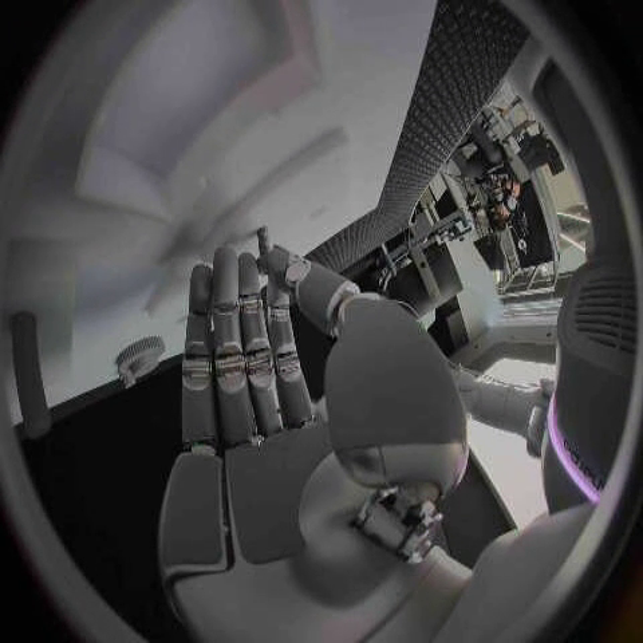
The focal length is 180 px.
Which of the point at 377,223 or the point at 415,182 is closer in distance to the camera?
the point at 415,182

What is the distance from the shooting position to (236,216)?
0.317 ft

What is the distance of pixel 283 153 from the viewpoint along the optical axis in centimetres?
7.5

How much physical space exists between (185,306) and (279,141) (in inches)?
5.94

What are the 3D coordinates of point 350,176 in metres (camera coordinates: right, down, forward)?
(0.027, -0.093, 0.125)

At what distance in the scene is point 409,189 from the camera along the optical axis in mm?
232

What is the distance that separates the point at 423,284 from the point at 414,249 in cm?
20.0

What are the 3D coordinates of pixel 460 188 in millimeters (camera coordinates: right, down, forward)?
(2156, -1591, 1903)

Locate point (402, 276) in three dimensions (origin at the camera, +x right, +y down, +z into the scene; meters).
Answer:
(0.584, -0.238, 1.124)

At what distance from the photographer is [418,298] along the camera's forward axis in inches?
43.26

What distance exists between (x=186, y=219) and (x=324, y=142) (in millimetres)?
82

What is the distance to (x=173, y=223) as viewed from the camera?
6.8 centimetres

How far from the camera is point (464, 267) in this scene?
2.37m

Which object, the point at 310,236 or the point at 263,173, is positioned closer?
the point at 263,173

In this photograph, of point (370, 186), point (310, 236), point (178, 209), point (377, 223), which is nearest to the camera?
point (178, 209)

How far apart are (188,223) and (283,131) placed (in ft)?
0.20

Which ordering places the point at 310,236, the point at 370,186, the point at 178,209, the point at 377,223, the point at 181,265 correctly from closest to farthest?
the point at 178,209
the point at 181,265
the point at 370,186
the point at 310,236
the point at 377,223

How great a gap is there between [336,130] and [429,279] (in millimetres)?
1208

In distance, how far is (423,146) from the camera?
0.13m

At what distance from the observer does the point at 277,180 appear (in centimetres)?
9.0

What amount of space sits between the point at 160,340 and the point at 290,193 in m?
0.19

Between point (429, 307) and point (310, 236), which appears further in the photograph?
point (429, 307)

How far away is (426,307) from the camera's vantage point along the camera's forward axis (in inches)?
43.29
